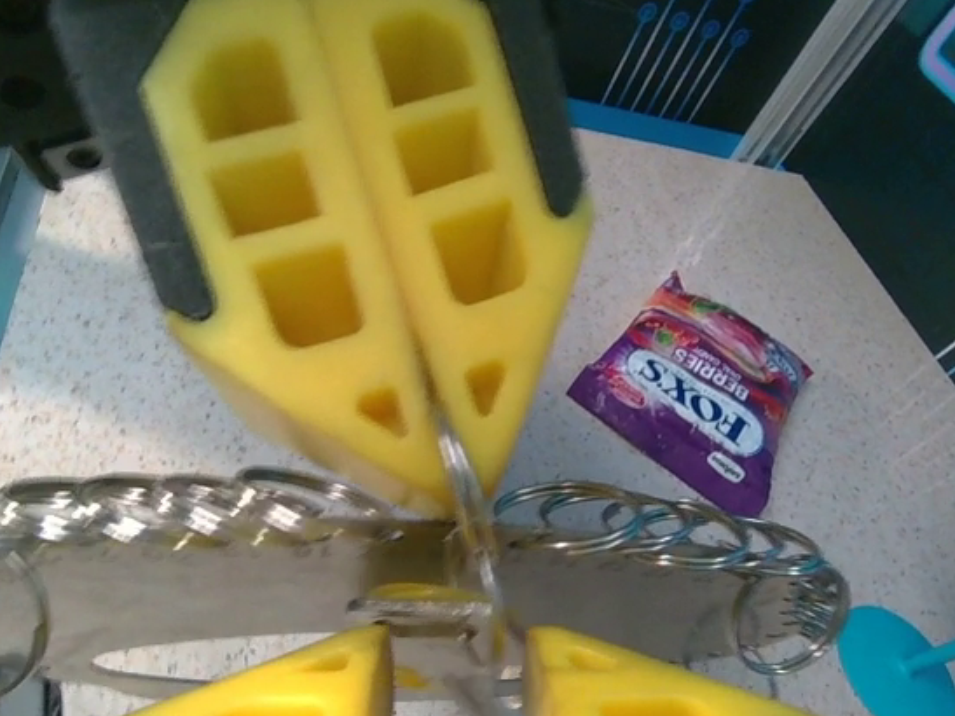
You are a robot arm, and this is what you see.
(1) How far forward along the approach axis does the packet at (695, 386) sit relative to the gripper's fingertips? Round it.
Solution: 33 cm
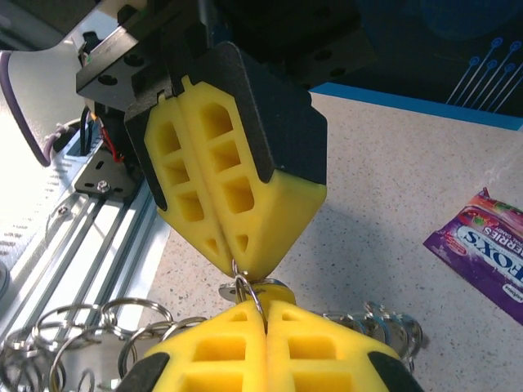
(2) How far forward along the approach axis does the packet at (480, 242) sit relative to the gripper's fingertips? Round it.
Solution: 26 cm
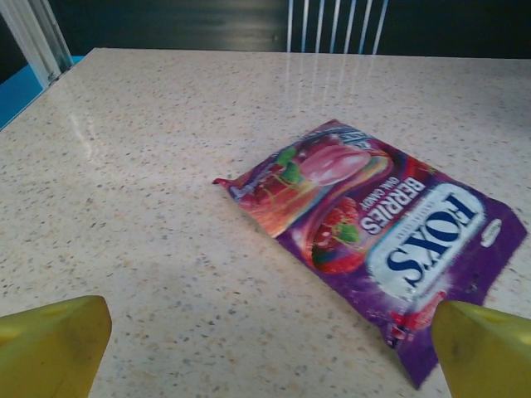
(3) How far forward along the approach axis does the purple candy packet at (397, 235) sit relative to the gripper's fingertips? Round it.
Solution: 8 cm
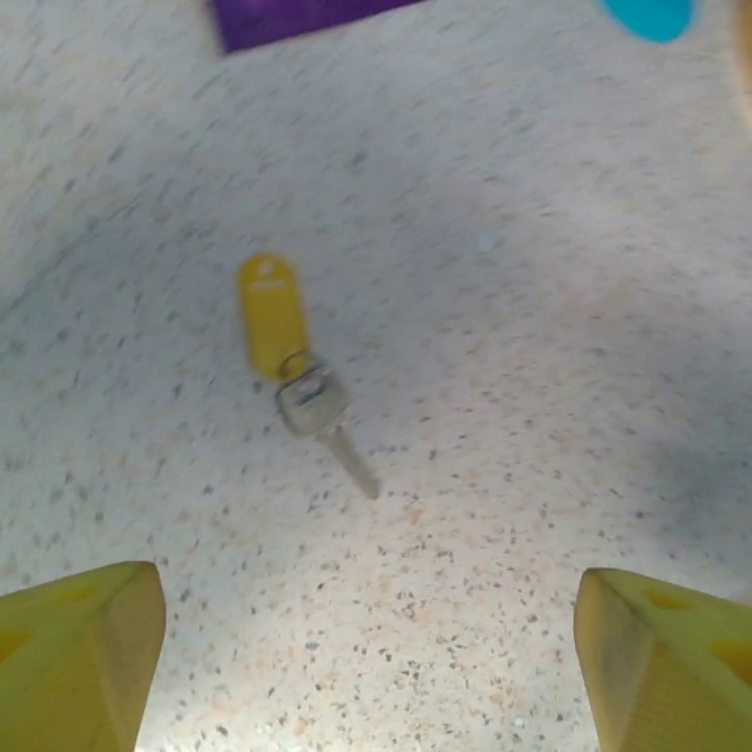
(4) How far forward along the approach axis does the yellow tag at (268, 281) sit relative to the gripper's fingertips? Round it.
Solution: 15 cm
